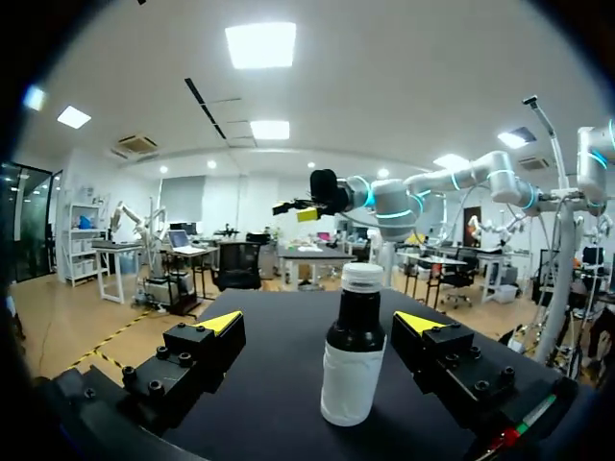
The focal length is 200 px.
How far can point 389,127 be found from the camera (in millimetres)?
2339

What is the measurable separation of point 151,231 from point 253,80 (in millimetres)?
2305

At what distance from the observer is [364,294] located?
0.174 metres

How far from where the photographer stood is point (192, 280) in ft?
7.980

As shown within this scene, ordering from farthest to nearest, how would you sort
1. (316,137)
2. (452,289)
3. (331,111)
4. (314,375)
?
(452,289) → (316,137) → (331,111) → (314,375)

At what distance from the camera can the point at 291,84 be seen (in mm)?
1609

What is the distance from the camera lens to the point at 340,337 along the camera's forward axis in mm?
177

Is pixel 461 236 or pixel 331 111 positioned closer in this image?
pixel 331 111

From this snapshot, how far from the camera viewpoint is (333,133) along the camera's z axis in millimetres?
2705

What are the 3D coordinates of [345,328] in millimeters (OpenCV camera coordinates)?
(30, 87, 179)

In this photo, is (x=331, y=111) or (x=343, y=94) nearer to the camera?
(x=343, y=94)

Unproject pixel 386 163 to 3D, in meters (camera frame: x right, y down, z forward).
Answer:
(1.362, -1.389, 3.498)

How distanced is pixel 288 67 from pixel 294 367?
6.695ft

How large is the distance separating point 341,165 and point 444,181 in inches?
132.51

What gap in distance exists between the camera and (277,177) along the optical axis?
172.58 inches

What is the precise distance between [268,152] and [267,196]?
4.283 ft

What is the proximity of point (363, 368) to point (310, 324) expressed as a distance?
14.42 inches

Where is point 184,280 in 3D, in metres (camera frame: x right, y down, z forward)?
(-1.684, 0.567, 2.226)

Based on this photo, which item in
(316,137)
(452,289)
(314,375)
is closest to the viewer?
(314,375)

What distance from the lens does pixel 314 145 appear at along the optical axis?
3110 millimetres

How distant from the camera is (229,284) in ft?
6.372

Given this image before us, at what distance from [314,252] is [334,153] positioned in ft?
6.747

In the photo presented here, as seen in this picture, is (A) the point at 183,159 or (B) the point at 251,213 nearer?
(A) the point at 183,159
